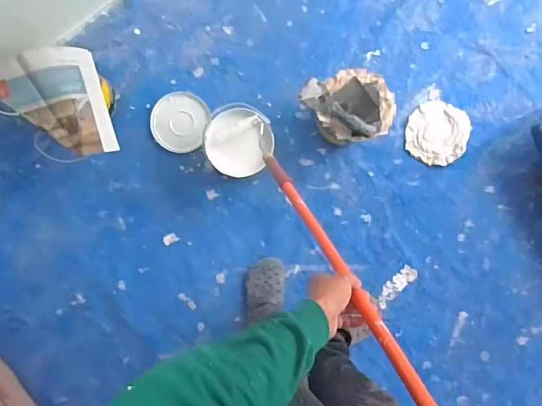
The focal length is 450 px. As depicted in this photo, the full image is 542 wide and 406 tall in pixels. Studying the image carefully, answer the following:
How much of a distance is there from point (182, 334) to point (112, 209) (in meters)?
0.420

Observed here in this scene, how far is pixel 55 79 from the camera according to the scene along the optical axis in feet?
3.532

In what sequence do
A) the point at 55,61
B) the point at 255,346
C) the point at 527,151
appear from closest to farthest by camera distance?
the point at 255,346 → the point at 55,61 → the point at 527,151

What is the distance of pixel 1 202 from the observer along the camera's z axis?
1.324m

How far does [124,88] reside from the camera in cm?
130.5

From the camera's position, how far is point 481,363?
1.330 m

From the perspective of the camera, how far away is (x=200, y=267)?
4.288 ft

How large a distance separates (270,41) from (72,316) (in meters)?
0.995

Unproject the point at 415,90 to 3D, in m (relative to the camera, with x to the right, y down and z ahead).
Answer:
(0.419, -0.325, 1.305)

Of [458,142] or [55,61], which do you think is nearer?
[55,61]

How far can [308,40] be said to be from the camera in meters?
1.308

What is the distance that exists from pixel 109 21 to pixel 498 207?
1248mm

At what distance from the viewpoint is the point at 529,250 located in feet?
4.339

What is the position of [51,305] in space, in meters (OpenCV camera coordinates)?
(-0.648, 0.302, 1.329)

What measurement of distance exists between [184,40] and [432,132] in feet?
2.503

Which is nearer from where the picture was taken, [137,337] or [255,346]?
[255,346]

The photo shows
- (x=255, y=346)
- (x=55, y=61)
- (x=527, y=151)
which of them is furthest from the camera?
(x=527, y=151)

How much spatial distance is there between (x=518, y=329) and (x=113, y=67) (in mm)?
1406

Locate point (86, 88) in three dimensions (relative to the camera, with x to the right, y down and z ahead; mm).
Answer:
(-445, -277, 1086)

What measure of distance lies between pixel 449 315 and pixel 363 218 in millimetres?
374

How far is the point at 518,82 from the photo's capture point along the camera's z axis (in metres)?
1.322

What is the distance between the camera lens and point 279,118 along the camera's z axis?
132.1 centimetres
